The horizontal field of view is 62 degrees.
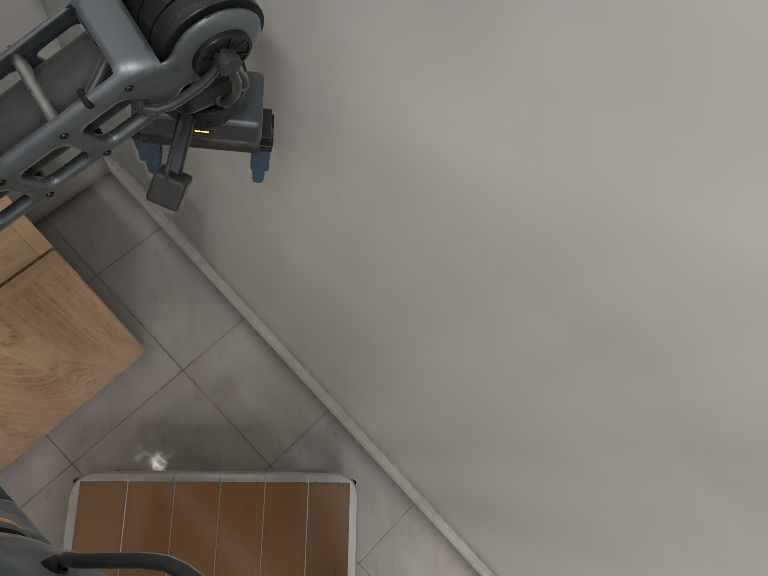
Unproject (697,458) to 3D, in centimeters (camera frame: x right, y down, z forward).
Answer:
(22.8, 12.4, 46.7)

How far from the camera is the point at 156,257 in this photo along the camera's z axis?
1.533m

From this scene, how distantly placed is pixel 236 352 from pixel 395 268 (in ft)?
3.137

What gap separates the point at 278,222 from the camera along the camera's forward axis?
850 millimetres

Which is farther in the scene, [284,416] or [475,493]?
[284,416]

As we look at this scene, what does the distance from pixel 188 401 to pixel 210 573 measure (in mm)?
380

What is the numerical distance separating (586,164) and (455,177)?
0.122 meters

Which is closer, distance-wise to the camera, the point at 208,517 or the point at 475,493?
the point at 475,493

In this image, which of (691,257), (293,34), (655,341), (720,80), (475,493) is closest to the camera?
(720,80)

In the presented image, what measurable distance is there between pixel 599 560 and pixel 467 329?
402mm

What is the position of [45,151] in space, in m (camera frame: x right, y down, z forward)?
(-0.206, -0.083, 0.390)

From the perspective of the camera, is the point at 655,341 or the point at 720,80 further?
the point at 655,341

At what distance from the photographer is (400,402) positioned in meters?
1.021

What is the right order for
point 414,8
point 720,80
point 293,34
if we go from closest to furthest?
point 720,80 → point 414,8 → point 293,34

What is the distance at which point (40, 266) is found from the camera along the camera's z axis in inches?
28.14

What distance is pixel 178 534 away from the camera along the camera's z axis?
4.182 ft

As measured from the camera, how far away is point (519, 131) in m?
0.370

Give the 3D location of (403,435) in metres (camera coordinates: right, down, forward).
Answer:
(0.036, 0.270, 1.174)

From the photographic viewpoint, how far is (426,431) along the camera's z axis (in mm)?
1023

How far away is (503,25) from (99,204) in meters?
1.420

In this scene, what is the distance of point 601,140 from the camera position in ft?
1.075

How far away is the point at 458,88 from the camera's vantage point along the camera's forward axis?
38.4 centimetres

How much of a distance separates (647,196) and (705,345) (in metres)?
0.107
